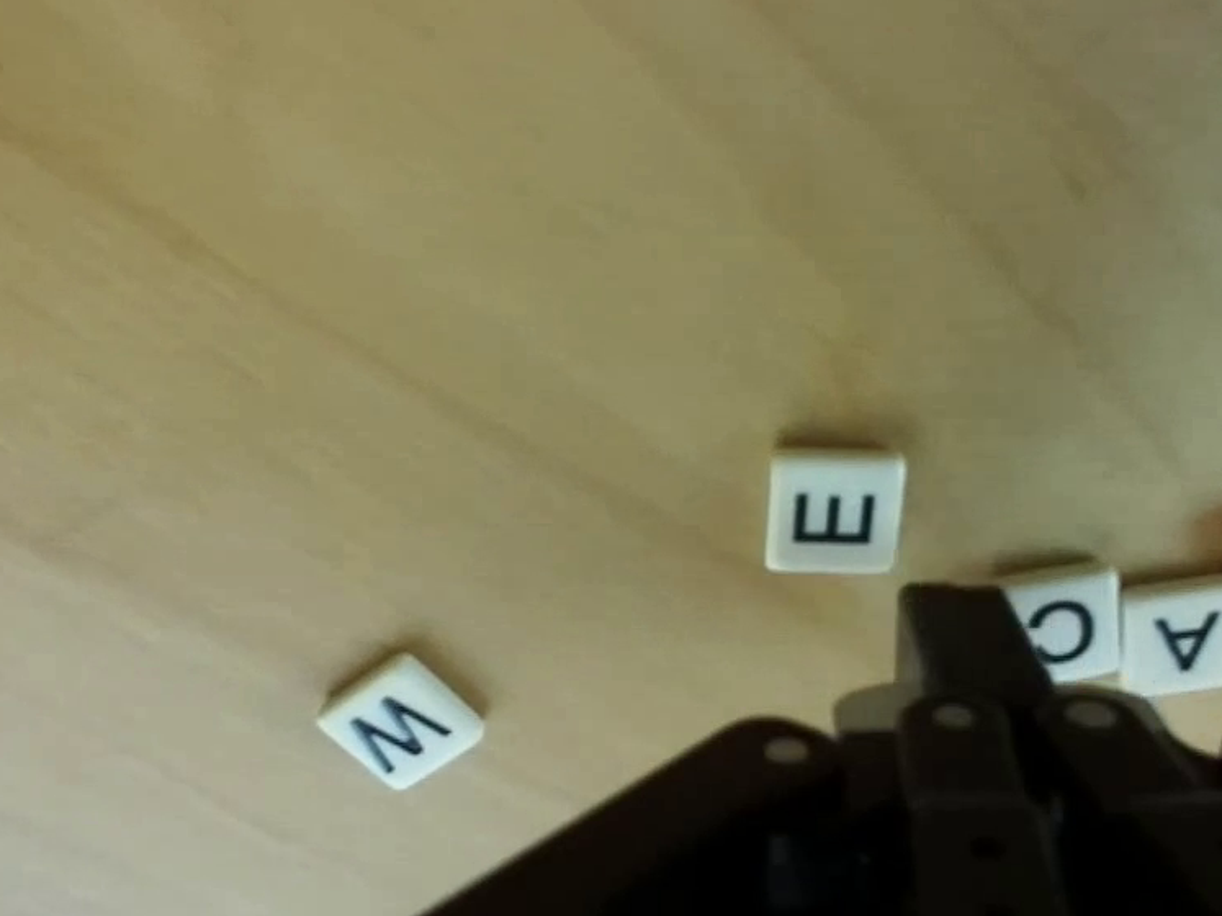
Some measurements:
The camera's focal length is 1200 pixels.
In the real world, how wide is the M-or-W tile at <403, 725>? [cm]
1.9 cm.

